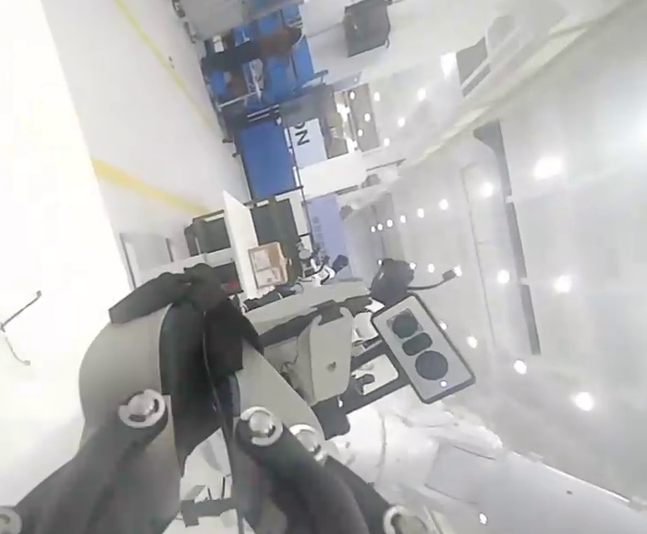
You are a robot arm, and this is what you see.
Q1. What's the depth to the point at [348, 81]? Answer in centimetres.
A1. 593.5

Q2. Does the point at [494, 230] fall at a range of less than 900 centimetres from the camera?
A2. Yes.

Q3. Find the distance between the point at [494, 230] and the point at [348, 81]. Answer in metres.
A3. 2.668

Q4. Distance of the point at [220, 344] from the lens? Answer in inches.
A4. 4.6

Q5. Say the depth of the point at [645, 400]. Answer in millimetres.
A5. 4476

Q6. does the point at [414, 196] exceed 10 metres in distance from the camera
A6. No.

